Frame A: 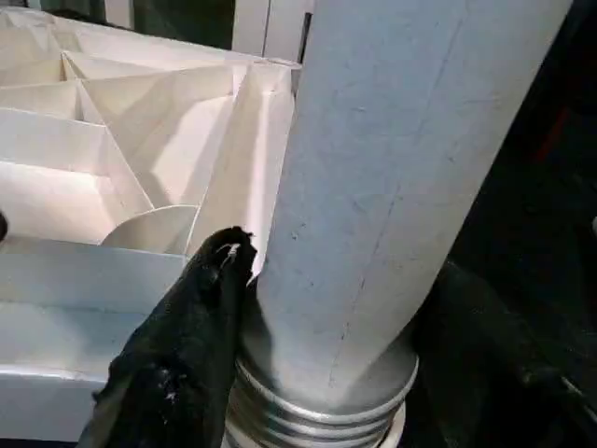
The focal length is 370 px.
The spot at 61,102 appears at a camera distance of 28.2 cm.
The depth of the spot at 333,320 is 7.2 cm.
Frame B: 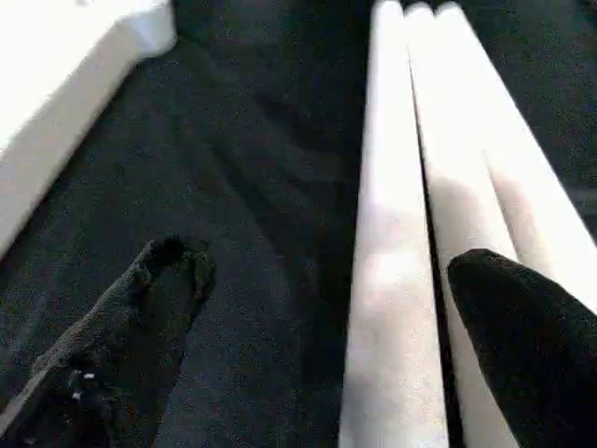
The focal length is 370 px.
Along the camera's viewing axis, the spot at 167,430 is 14.0 cm out.
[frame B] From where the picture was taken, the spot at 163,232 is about 18.6 cm away.
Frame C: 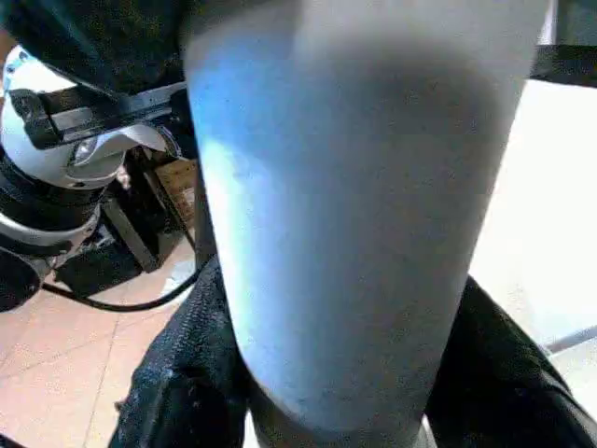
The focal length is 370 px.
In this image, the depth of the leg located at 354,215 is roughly 4.8 cm.
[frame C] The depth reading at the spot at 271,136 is 4.6 cm.
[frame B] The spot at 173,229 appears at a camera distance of 18.8 cm.
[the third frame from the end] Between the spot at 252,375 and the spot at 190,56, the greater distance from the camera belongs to the spot at 190,56.
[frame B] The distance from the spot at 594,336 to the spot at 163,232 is 17.2 cm.
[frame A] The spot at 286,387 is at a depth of 7.9 cm.
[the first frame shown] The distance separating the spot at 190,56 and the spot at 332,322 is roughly 45.4 cm.
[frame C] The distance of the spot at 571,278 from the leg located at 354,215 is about 26.2 cm.
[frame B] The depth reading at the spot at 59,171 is 20.4 cm.
